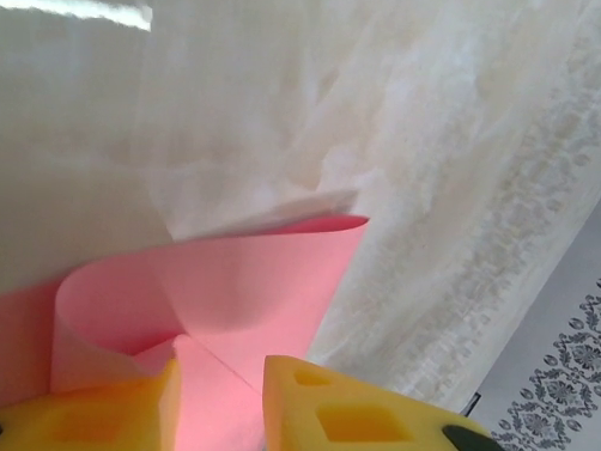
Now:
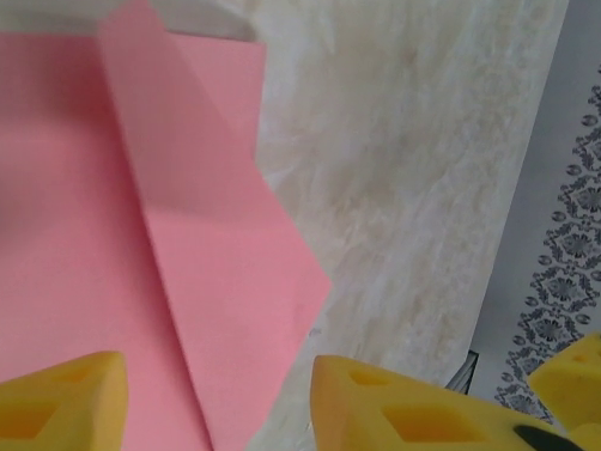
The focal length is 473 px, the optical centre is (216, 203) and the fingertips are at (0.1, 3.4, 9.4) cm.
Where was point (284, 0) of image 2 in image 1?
[386, 183]
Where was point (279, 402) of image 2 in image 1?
out of view
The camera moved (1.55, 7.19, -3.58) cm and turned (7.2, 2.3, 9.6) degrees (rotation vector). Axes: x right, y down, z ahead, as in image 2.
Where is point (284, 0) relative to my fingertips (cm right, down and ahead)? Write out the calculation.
Match in image 1: (386, 183)
Lens distortion: small
Without the rotation = (386, 183) rotated by (-7.2, -2.3, -9.6) degrees = (364, 216)
Parallax in y = 216 − 0 = 216 px
Pixels from centre = 216 − 203 = 13 px
Depth = (focal length × move down − pixels from centre × move ahead) ÷ parallax = (473 × 7.19 − 13 × (-3.58)) ÷ 216 = (3400.87 − (-46.54)) ÷ 216 = 3447.41 ÷ 216 = 16.0 cm
Right of the camera = (x − centre x) × depth ÷ focal length = (284 − 216) × 16.0 ÷ 473 = 2.3 cm
Down from the camera = (y − centre y) × depth ÷ focal length = (0 − 203) × 16.0 ÷ 473 = -6.9 cm
From the fingertips = (right, down, depth) − fingertips = (2.3, -6.9, 16.0) − (0.1, 3.4, 9.4) = (2.2, -10.3, 6.6) cm
Between the fingers? no
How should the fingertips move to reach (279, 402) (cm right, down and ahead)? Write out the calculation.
Match in image 1: out of view, so can't triangulate
Depth ≈ 24.2 cm
Right of the camera = (x − centre x) × depth ÷ focal length = (279 − 216) × 24.2 ÷ 473 = 3.2 cm
Down from the camera = (y − centre y) × depth ÷ focal length = (402 − 203) × 24.2 ÷ 473 = 10.2 cm
From the fingertips = (right, down, depth) − fingertips = (3.2, 10.2, 24.2) − (0.1, 3.4, 9.4) = (3.1, 6.8, 14.8) cm
Between the fingers? no
